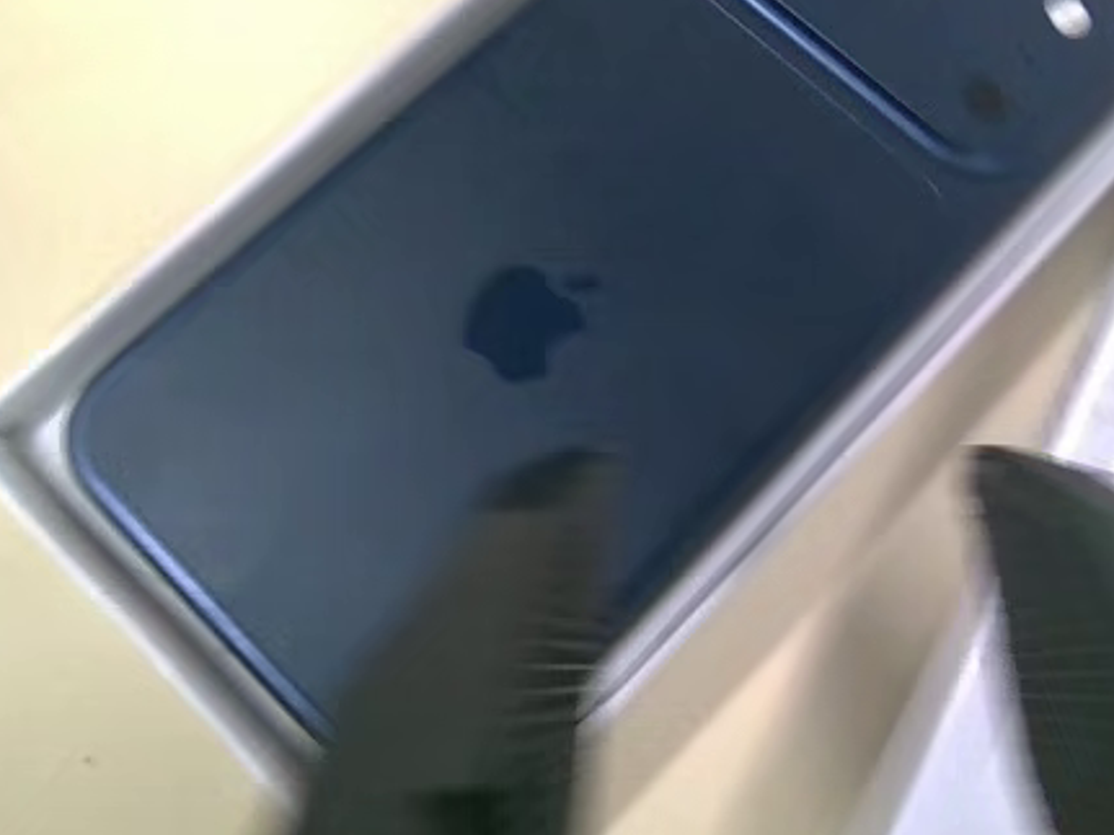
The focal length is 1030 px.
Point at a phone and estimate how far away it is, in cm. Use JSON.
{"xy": [898, 94], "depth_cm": 14.9}
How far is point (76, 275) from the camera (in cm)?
16.2
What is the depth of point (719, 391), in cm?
13.9
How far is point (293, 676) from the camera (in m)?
0.128
